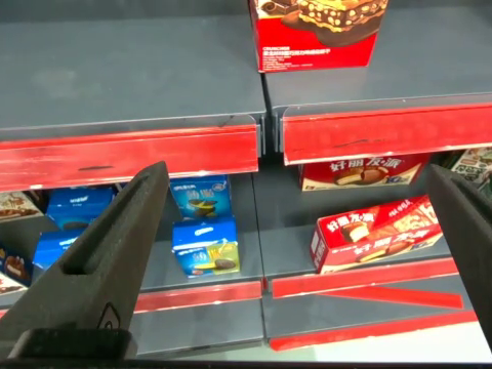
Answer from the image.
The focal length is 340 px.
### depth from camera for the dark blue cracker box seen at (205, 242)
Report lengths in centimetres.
52.9 cm.

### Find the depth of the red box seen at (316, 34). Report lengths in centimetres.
26.5 cm.

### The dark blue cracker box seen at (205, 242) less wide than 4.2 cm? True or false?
False.

